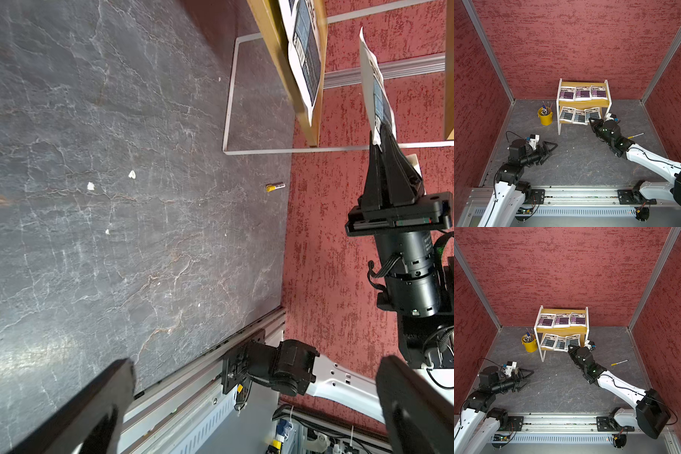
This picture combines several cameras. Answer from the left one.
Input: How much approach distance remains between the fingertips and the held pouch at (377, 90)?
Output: approx. 9.0 in
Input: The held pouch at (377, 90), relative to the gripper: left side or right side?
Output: right
